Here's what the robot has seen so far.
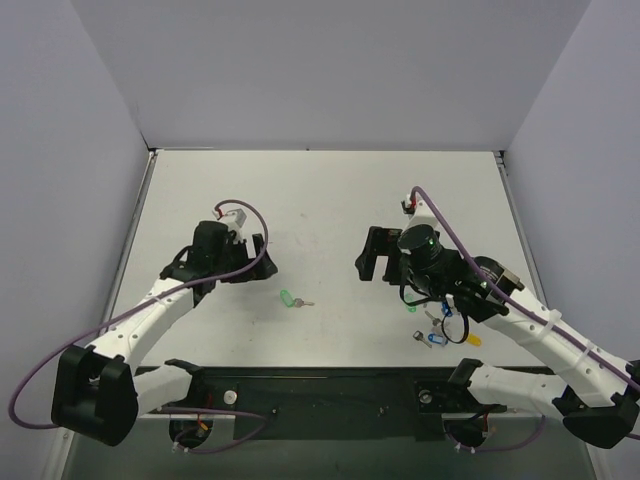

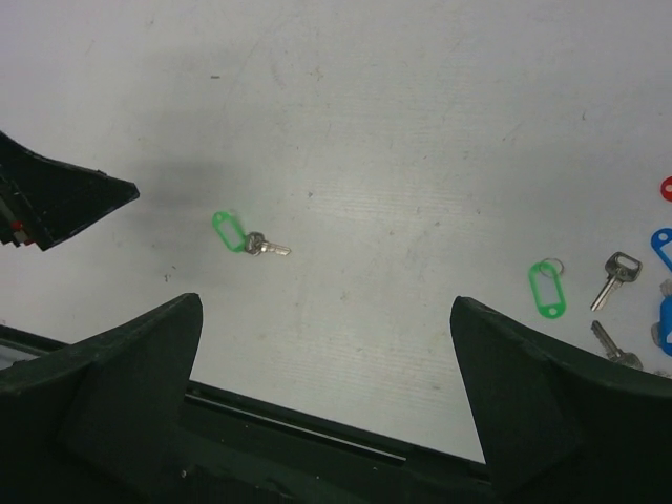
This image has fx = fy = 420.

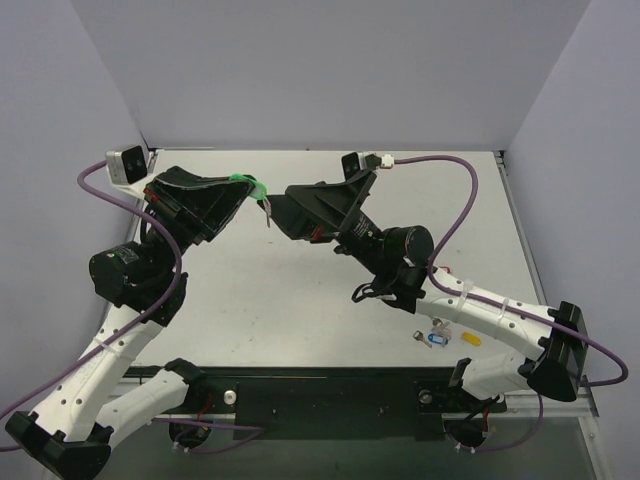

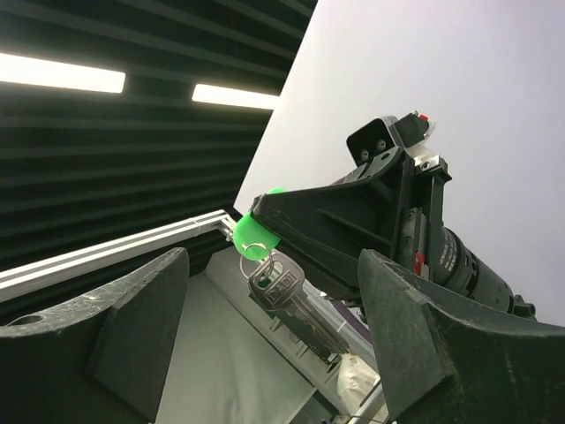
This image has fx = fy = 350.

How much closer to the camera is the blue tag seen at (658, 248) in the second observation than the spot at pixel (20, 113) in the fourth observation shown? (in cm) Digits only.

143.5

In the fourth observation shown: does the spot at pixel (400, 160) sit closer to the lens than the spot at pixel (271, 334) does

yes

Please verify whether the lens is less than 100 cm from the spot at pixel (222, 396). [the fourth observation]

no

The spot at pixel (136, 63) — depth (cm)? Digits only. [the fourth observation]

195.1

